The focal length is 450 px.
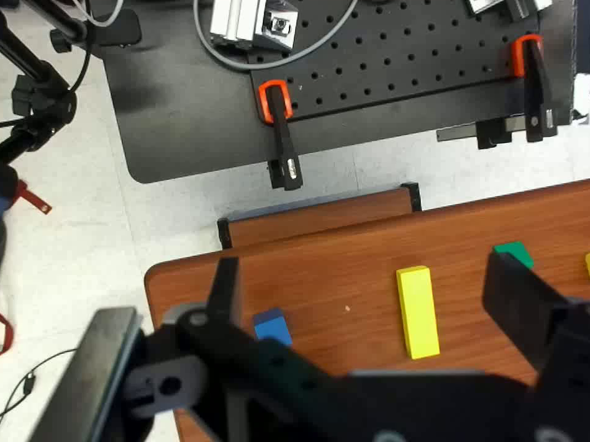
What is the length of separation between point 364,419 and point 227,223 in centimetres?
111.1

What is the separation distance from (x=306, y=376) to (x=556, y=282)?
486 mm

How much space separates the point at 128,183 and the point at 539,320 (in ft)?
3.772

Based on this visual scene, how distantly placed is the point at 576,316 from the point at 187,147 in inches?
16.06

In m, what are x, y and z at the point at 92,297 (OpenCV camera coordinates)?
(-0.535, 0.202, 1.184)

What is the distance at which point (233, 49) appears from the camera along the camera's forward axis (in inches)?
17.97

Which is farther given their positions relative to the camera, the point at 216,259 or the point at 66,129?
the point at 66,129

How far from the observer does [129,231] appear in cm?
117.5

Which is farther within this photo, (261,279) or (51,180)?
(51,180)

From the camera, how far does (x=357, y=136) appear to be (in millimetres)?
489

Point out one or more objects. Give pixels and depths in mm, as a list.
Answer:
- black clamped bench (190, 123): 463 mm

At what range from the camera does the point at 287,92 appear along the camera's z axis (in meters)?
0.454

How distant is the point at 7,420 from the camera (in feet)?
3.907

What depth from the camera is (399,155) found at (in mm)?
1221

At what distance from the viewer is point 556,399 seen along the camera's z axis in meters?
0.079

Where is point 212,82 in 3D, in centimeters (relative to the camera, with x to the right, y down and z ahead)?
(-8.4, -14.2, 45.9)

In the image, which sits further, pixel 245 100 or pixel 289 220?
pixel 289 220

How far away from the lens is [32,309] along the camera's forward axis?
3.828 feet
